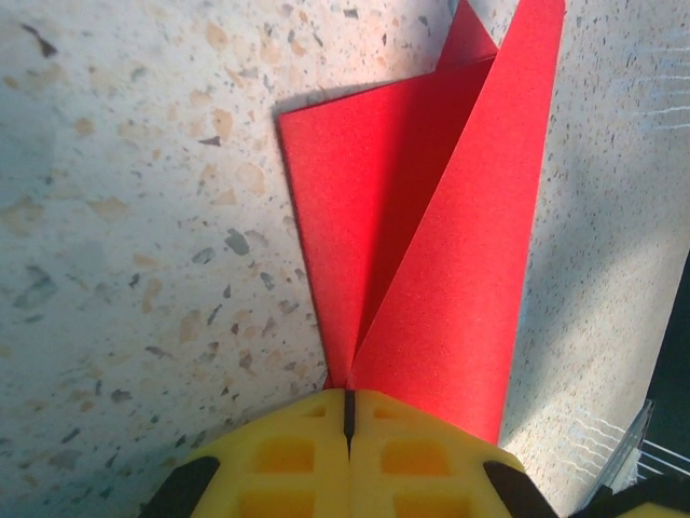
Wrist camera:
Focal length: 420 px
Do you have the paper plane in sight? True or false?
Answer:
true
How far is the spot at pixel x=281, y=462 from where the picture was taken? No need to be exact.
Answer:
Maybe 69 millimeters.
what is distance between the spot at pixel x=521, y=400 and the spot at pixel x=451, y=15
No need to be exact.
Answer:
They're about 159 millimeters apart.
